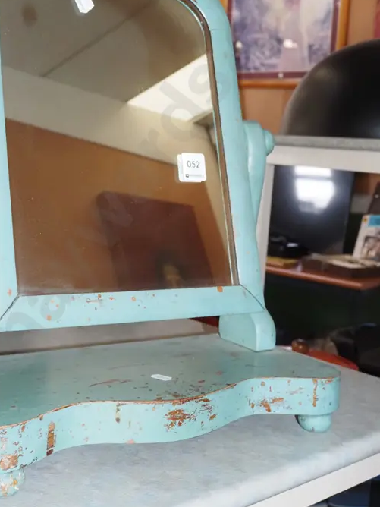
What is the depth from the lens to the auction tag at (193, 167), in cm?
87.0
